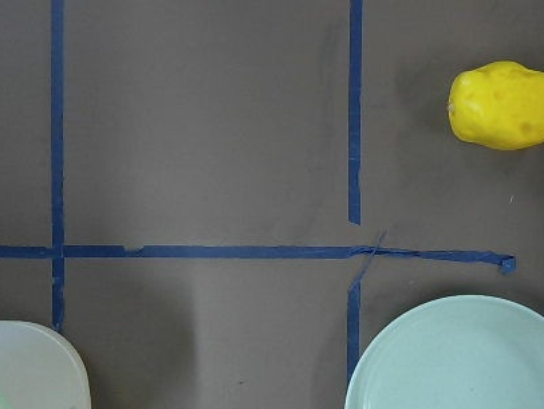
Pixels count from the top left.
Operator: Guess how far the point at column 452, row 398 is from the lens. In centimeters, please. No need to be exact. Leave out the unit.
Robot: 50
Operator: distance from camera to the point at column 531, row 0 in centimeters? No need to be exact. Leave out the unit.
Robot: 49
Operator: Give the depth of the point at column 282, row 314 relative to the camera. In centimeters, please. No need to be exact. Leave out the unit.
Robot: 52
